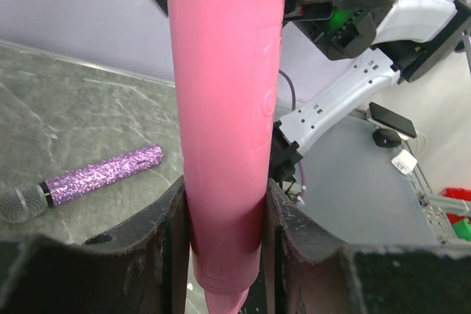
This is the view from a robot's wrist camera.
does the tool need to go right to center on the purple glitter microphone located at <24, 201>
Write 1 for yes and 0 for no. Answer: 0
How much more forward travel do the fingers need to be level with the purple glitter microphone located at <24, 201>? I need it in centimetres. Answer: Something like 10.8 cm.
